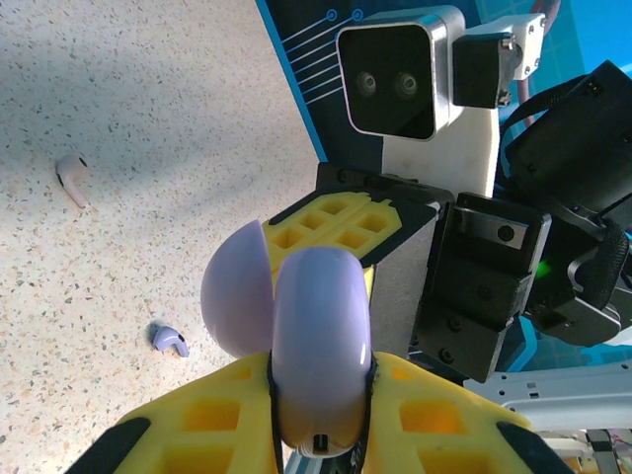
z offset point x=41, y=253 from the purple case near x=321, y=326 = 14 centimeters
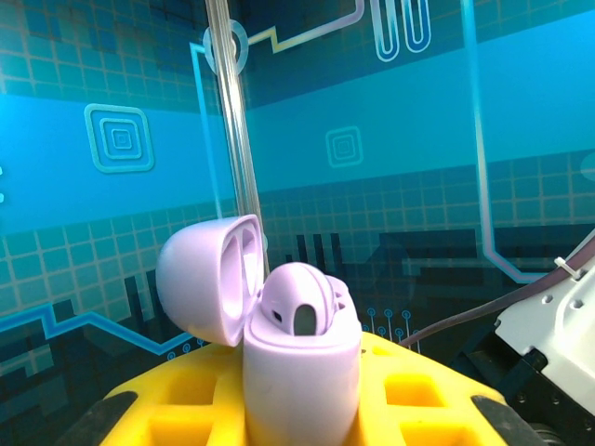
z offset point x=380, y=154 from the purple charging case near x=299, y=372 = 64 centimeters
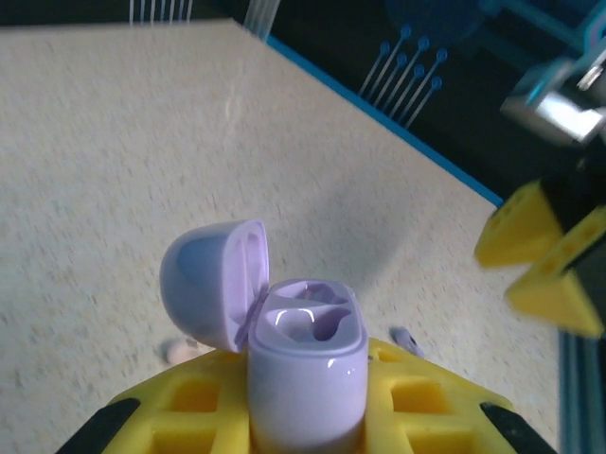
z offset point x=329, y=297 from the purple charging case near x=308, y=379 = 3 centimeters
